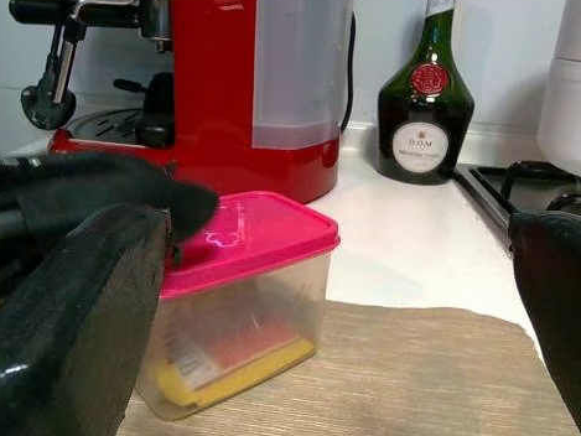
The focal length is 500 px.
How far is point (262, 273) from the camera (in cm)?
19.5
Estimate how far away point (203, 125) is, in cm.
41.2
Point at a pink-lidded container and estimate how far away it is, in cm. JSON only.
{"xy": [247, 281], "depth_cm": 20.1}
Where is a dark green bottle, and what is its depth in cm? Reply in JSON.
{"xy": [425, 104], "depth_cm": 50.4}
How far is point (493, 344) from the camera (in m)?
0.256
